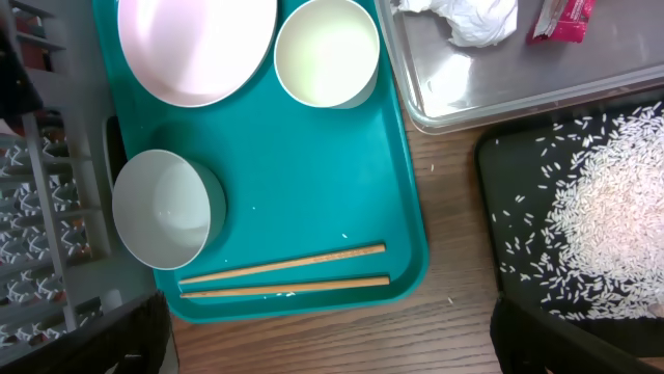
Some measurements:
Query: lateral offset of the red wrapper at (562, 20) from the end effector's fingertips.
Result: From here, 15.9cm to the right.
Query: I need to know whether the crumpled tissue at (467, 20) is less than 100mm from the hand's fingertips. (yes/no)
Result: No
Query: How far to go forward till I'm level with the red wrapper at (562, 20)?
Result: About 18.5cm, forward only.
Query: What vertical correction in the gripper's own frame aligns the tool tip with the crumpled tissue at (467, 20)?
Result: Shift 8.0cm up.
